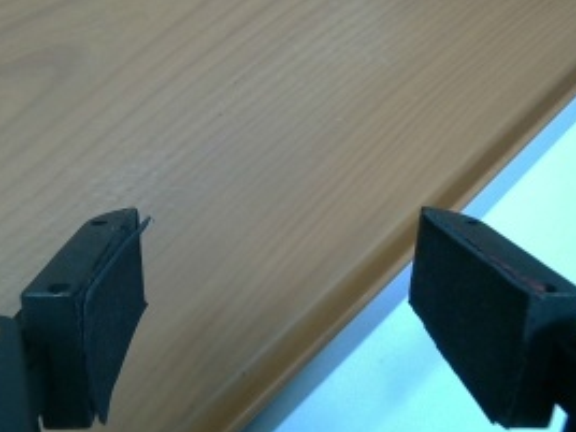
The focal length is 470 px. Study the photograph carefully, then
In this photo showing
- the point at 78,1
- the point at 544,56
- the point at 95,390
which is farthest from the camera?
the point at 544,56

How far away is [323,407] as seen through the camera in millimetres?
129

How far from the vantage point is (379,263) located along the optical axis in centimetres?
14.5

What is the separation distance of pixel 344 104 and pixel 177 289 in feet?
0.275

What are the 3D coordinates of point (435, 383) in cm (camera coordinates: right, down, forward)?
(4.1, 4.8, 13.7)

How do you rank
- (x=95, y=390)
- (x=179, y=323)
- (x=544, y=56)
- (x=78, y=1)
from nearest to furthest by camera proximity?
1. (x=95, y=390)
2. (x=179, y=323)
3. (x=78, y=1)
4. (x=544, y=56)

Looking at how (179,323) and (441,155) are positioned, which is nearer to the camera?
(179,323)

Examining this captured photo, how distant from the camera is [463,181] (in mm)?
160

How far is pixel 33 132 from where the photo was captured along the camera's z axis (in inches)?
5.46

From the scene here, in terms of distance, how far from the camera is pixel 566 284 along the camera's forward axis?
0.244 feet

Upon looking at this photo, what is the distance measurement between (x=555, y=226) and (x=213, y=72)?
0.404 feet

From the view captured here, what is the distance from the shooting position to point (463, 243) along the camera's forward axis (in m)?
0.087

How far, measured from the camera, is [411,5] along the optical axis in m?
0.183

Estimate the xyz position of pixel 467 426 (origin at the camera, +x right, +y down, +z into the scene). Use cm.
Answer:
(4.9, 5.9, 13.5)

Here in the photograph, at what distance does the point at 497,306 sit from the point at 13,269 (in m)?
0.120

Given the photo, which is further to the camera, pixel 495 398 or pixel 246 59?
pixel 246 59

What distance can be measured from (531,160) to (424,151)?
3.8 cm

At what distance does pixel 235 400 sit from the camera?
125 millimetres

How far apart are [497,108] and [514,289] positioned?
0.116 meters

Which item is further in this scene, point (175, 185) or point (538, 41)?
point (538, 41)

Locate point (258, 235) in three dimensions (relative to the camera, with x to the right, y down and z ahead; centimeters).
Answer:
(-0.9, 0.6, 14.1)

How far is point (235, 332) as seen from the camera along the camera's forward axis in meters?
0.130

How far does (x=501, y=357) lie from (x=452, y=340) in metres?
0.015
